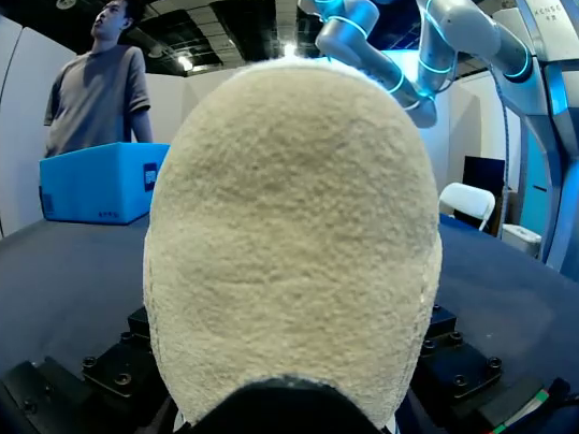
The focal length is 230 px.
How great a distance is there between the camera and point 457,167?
2046 millimetres

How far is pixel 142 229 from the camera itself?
30.8 cm

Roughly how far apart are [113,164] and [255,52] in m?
5.203

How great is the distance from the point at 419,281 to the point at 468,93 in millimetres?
3254

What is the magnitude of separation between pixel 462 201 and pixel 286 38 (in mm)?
4440

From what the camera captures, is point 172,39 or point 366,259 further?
point 172,39

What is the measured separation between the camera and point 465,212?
38.17 inches

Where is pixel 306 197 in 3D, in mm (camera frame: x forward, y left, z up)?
(40, -3, 3)

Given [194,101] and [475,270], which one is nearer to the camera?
[475,270]

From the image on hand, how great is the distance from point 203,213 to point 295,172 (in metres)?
0.020

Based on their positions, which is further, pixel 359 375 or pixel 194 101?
pixel 194 101

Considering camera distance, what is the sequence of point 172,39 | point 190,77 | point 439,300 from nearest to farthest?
point 439,300 → point 190,77 → point 172,39

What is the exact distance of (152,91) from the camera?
189.0 centimetres

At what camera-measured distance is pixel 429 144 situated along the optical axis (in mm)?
1958

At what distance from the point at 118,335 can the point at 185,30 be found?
490.3 cm

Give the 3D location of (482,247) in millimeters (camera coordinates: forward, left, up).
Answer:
(249, -291, -50)

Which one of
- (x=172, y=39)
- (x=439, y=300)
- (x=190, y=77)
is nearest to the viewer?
(x=439, y=300)

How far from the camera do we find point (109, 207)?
306mm

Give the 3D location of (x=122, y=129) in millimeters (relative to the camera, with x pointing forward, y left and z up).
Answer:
(698, 689, 351)

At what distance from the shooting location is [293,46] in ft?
12.532

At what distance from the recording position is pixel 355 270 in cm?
4.1

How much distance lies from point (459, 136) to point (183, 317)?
2912mm

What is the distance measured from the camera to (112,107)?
613mm
